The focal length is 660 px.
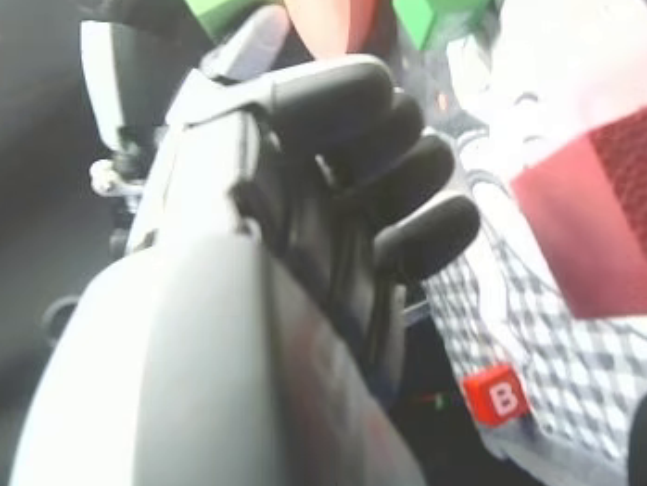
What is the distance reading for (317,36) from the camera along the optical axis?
38.3 cm

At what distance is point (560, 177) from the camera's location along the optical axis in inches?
5.09

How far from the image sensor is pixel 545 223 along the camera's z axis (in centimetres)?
14.4

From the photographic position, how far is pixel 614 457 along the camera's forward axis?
0.783 feet

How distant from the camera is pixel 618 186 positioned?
0.113 meters

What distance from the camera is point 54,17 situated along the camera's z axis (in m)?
0.418

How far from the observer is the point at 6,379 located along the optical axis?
1.279ft

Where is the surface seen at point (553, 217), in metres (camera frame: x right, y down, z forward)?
(0.051, -0.006, 0.140)

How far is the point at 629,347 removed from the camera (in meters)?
0.197

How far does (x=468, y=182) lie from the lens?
28.2 cm
